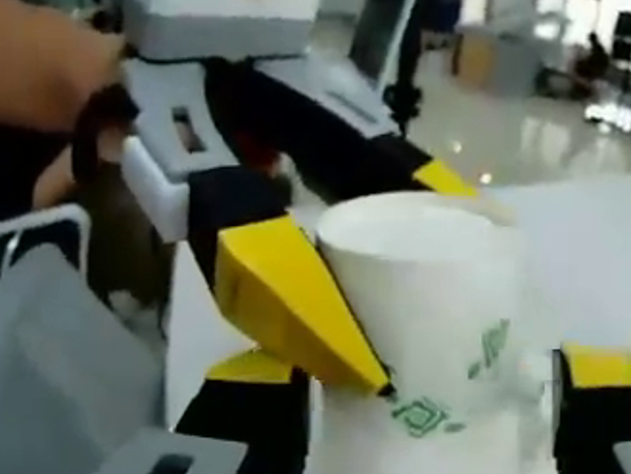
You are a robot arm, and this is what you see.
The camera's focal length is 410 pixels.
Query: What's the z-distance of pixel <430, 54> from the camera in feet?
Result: around 17.0 feet
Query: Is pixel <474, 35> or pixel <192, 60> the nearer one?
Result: pixel <192, 60>
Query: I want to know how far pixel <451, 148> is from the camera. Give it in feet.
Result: around 10.3 feet
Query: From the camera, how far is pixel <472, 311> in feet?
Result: around 0.3 feet
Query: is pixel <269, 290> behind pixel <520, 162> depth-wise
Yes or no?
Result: no
